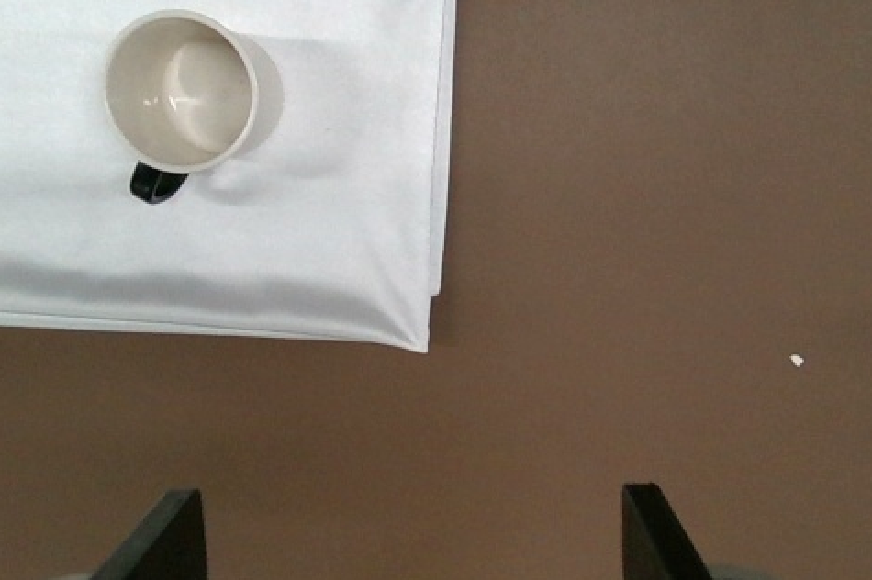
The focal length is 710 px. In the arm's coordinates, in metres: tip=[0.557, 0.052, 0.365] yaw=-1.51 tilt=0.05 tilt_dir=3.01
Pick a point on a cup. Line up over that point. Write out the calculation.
Cup: pixel (191, 89)
Spot straight below the gripper: (448, 237)
Error right in the picture ≈ -0.179 m
Error up in the picture ≈ 0.109 m
Picture right, in the arm's axes = (cos(yaw), sin(yaw)) = (cos(-1.51), sin(-1.51)) = (0.061, -0.998)
Picture up, in the arm's axes = (-sin(yaw), cos(yaw)) = (0.998, 0.061)
Move = error right · picture right + error up · picture up = -0.179 · (0.061, -0.998) + 0.109 · (0.998, 0.061) = (0.098, 0.185) m
Goal = tip + move = (0.557, 0.052) + (0.098, 0.185) = (0.655, 0.237) m
Length of the move = √(0.098² + 0.185²) = 0.209 m
Lined up before moving (within 0.02 m)? 0.209 ≥ 0.02, so no
